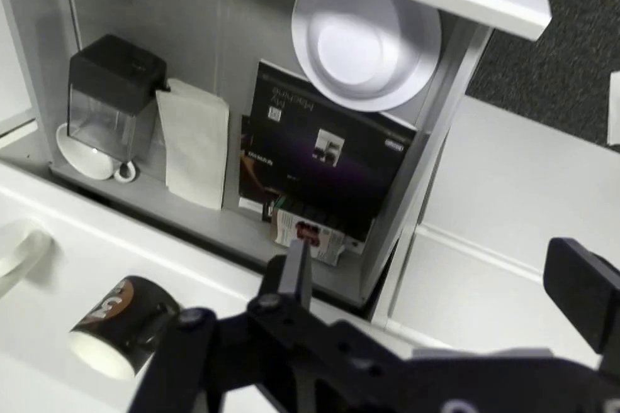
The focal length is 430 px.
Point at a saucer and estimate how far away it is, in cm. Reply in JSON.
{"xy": [357, 46], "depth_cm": 42.4}
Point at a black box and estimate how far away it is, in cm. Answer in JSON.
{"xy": [322, 152], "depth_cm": 56.9}
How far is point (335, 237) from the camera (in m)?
0.612
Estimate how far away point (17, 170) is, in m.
0.551
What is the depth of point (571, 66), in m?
1.048
